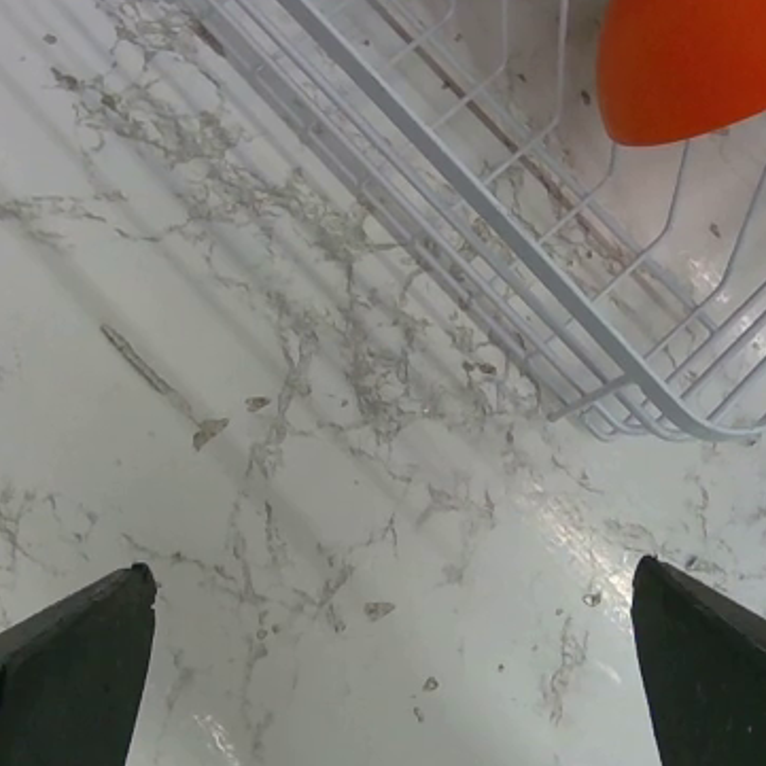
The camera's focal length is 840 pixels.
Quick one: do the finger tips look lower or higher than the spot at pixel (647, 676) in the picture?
Higher.

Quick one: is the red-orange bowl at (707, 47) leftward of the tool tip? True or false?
False.

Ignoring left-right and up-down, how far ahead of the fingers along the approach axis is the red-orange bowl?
16.7 centimeters.

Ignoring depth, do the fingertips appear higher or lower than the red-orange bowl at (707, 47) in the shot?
Lower.

